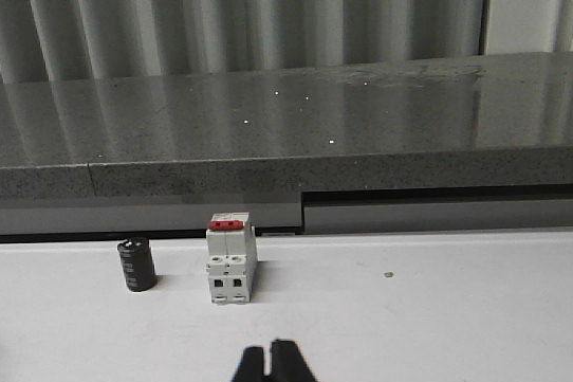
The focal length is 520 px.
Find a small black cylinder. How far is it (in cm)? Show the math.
Position in the image: (134, 249)
Edge pixels: (131, 238), (142, 290)
Size in pixels = √((142 - 131)² + (290 - 238)²) = 53 px
Real size ≈ 5.1 cm
Distance from the camera = focal length · real size / size in pixels = 520 · 5.1 / 53 = 50.0 cm
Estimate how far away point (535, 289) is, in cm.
46.1
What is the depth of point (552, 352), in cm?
38.6
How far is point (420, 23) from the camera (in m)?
1.023
